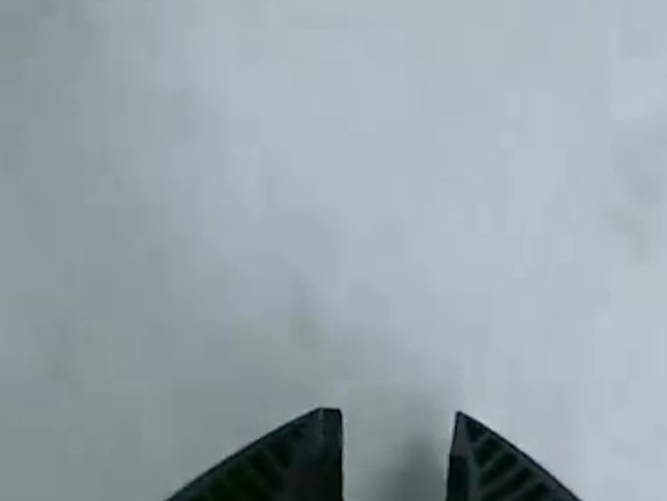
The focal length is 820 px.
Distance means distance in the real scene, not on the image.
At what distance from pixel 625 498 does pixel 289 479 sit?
0.076m

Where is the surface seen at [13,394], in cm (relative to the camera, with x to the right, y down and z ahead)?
(-6.0, 2.7, 15.9)

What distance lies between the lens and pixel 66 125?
0.168 m

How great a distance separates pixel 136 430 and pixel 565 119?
103mm

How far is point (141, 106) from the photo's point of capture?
6.59 inches

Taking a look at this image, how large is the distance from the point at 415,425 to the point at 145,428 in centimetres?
5.1

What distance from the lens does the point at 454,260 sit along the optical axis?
16.0 centimetres

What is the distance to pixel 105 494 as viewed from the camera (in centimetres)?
15.4

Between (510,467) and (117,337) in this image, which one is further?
(117,337)

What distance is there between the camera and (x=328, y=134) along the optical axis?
16.5 centimetres

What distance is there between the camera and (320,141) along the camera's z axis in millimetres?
165

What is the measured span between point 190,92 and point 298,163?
0.025 meters

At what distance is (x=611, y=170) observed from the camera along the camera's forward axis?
163 mm

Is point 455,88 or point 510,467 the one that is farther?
point 455,88

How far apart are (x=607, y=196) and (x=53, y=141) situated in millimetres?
109

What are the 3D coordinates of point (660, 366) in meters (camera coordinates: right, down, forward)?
(0.064, 0.023, 0.157)

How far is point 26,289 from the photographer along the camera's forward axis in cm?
16.2

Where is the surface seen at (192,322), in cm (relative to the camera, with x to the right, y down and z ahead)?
(-2.7, 1.4, 15.8)

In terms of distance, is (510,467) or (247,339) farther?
(247,339)

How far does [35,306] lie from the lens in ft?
0.529
